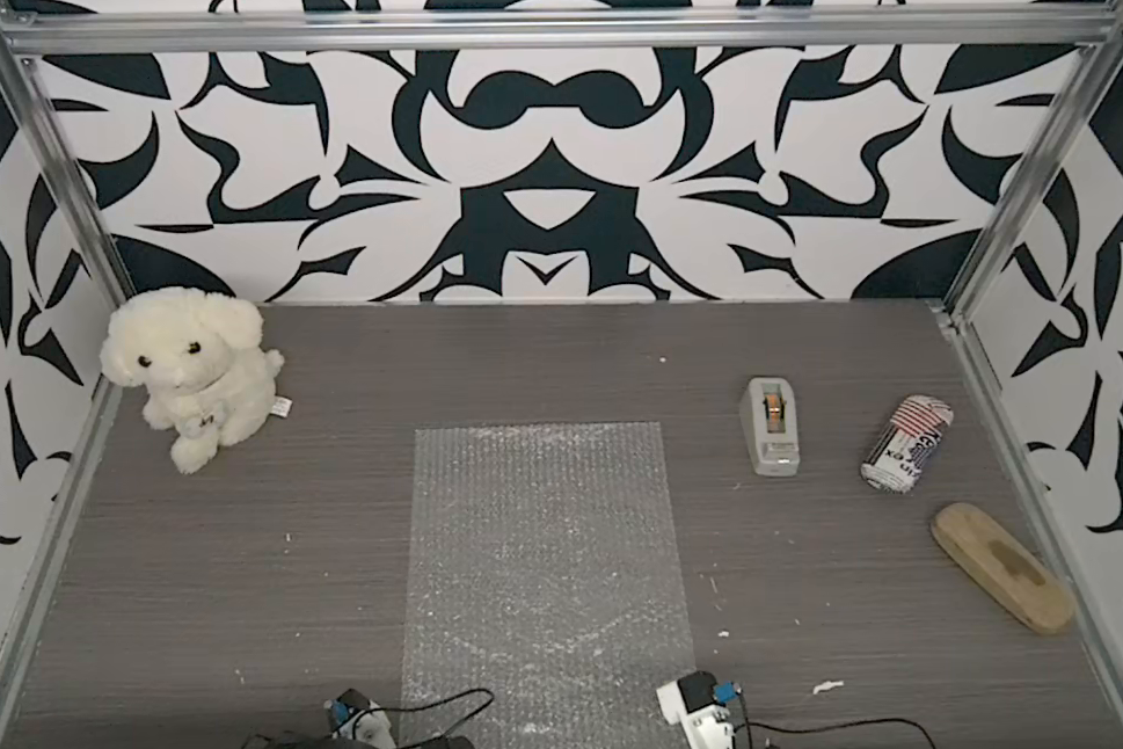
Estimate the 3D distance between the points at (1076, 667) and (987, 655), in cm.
9.2
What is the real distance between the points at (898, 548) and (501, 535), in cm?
45.2
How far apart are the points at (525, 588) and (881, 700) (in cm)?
37.6
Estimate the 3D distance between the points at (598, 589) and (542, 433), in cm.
21.3
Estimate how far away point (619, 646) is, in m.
0.91
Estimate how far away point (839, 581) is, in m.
0.97
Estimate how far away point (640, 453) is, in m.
1.07
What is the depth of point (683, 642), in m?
0.92
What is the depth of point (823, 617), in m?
0.95
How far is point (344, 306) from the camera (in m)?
1.24
